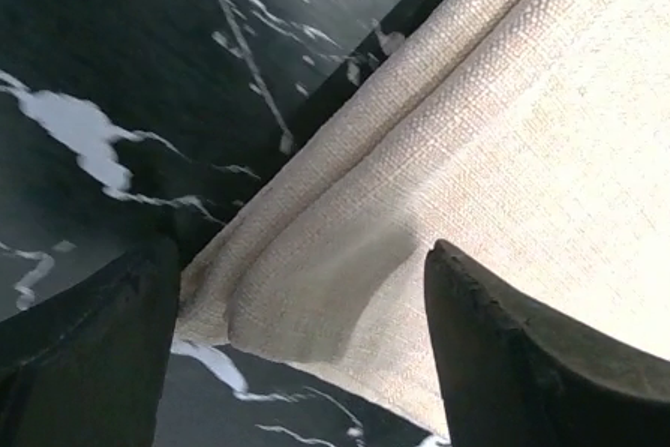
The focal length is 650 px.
### Is the cloth at [654, 119] sitting left or right of the fingertips? Tell me briefly.
Looks like right.

### What's the distance to the cloth at [654, 119] from the camera position? Round it. Tell me briefly.
Roughly 16 centimetres from the viewpoint.

